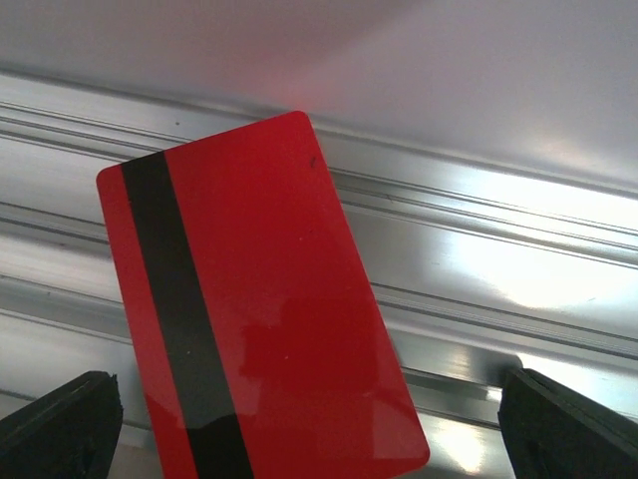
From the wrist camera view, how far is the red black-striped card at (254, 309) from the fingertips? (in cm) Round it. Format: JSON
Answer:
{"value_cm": 2}
